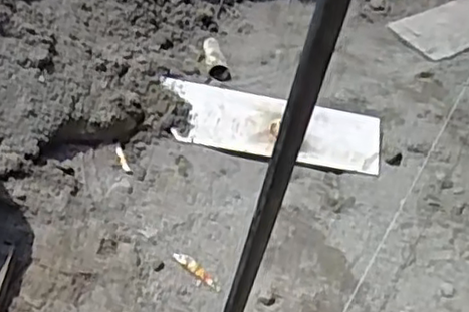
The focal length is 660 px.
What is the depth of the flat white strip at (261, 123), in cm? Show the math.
Endpoints: (160, 85), (380, 127)
Physical size: about 29.9 cm
Size in pixels = sqrt((380 - 160)^2 + (127 - 85)^2) = 224 px
Distance = focal length * physical size / size in pixels = 660 * 29.9 / 224 = 88.1 cm
